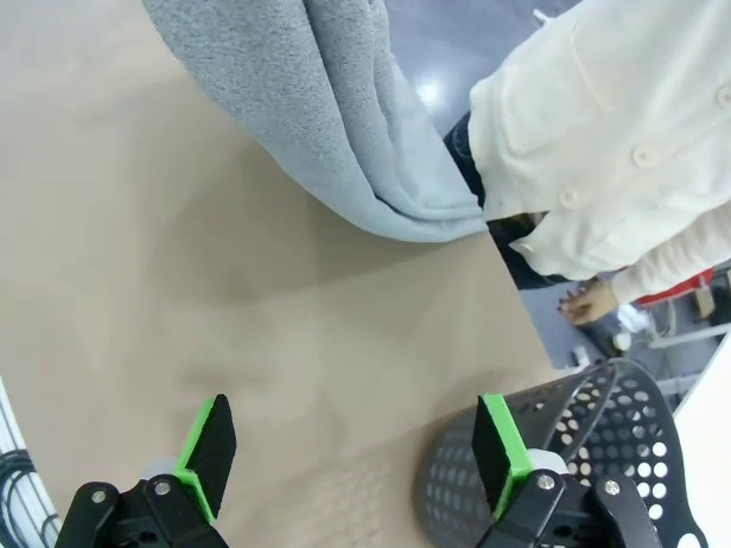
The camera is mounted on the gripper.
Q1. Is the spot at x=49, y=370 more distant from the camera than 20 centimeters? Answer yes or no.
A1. yes

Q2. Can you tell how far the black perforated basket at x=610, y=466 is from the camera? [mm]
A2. around 398 millimeters

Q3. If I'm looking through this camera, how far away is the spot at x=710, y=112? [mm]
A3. around 314 millimeters

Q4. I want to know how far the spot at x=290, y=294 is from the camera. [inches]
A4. around 17.4 inches

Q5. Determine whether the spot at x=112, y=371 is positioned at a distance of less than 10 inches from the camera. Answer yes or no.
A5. no

